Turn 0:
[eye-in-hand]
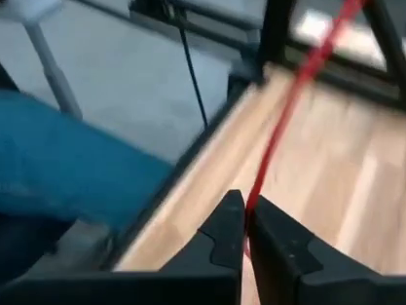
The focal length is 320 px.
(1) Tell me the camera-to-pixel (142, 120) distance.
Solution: roughly 142.2 cm
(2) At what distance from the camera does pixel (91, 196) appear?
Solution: roughly 51.1 cm
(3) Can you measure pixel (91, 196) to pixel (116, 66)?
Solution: roughly 125.8 cm
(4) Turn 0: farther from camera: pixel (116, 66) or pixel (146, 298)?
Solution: pixel (116, 66)
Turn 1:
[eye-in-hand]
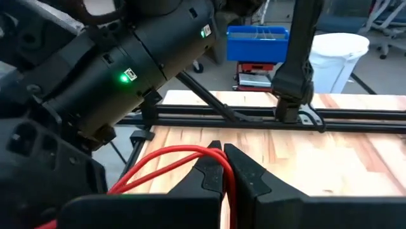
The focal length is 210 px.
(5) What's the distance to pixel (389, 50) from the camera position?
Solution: roughly 288.8 cm
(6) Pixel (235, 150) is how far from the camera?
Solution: roughly 9.4 cm
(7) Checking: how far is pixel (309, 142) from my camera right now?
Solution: roughly 49.2 cm
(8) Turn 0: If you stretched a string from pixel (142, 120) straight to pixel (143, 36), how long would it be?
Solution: roughly 62.5 cm
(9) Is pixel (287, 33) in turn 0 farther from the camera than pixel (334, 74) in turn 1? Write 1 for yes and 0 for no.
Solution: 0
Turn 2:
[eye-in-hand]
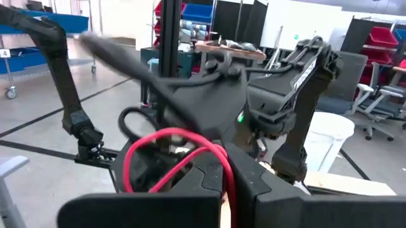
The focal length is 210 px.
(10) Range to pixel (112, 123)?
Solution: roughly 237.7 cm
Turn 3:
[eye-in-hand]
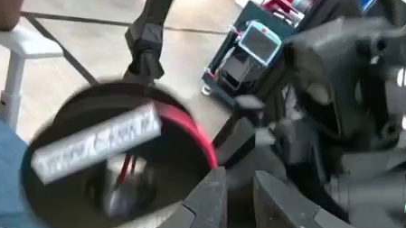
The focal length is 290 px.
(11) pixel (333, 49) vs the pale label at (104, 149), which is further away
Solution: pixel (333, 49)
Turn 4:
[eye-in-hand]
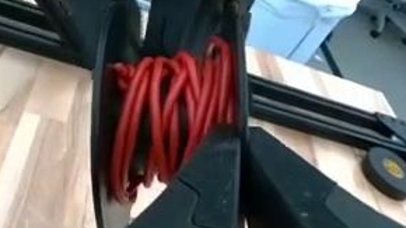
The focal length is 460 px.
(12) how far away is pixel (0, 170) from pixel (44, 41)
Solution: roughly 18.1 cm
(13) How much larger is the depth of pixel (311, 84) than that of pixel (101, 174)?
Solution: roughly 63.2 cm
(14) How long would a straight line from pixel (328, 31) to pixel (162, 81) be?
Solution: roughly 179.0 cm
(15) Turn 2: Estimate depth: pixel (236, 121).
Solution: roughly 16.0 cm
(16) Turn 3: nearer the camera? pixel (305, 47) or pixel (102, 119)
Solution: pixel (102, 119)
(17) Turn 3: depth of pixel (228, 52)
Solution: roughly 255.3 cm
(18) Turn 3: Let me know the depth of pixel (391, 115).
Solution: roughly 11.4 cm
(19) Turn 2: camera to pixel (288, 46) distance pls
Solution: roughly 442.4 cm
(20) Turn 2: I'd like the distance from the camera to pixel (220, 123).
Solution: roughly 14.9 cm
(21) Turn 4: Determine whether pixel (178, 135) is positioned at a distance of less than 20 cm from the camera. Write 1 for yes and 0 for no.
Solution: 1
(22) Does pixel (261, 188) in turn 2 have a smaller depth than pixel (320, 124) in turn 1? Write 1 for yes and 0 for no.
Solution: 1
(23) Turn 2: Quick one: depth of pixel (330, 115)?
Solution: roughly 175.1 cm
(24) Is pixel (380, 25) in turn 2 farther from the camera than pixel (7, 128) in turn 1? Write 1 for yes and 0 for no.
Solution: 1
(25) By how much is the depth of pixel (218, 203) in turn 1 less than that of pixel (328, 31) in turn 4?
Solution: 176.7 cm
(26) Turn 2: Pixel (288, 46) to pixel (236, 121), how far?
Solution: roughly 486.1 cm
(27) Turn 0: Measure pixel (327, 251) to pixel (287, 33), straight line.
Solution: roughly 44.6 cm
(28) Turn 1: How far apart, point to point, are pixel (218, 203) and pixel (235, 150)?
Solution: roughly 6.0 cm
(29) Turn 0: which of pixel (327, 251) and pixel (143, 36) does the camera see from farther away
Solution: pixel (143, 36)
